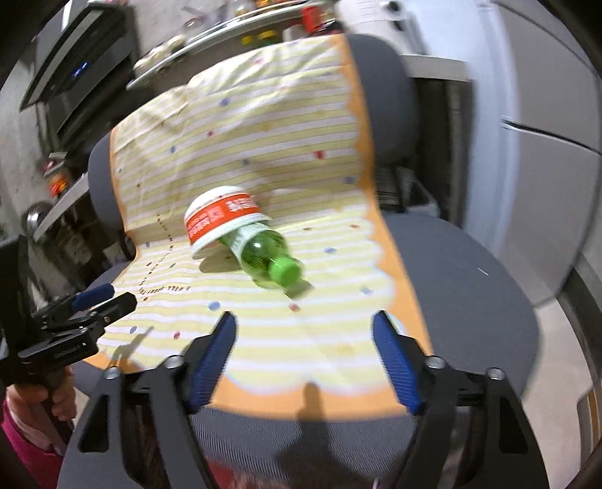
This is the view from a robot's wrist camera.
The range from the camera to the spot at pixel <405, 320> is 19.7 cm.
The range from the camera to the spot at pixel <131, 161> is 39.2 cm.
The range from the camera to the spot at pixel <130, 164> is 39.5 cm.
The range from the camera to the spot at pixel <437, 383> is 6.0 cm.
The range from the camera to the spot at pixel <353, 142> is 34.0 cm.
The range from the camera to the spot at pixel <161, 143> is 36.3 cm.
